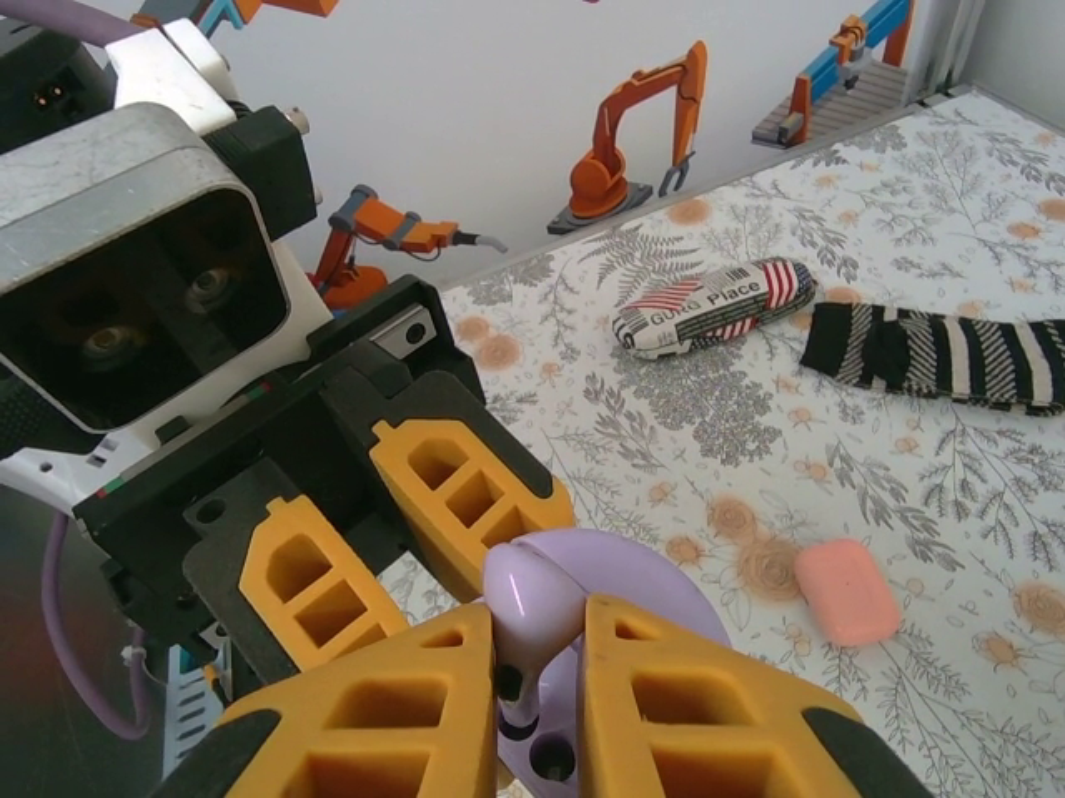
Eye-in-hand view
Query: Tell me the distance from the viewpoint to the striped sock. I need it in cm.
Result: It's about 45.8 centimeters away.
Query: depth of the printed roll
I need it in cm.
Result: 50.7 centimeters.
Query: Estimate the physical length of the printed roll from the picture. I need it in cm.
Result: Estimated 16.2 centimeters.
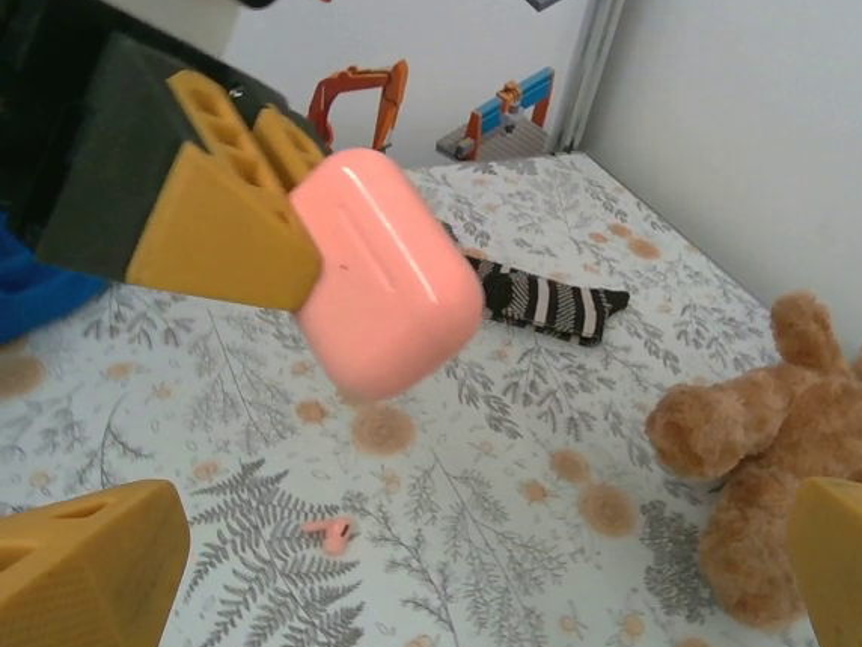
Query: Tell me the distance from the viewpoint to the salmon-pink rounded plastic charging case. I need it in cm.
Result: It's about 13.6 centimeters away.
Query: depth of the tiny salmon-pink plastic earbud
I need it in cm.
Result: 36.8 centimeters.
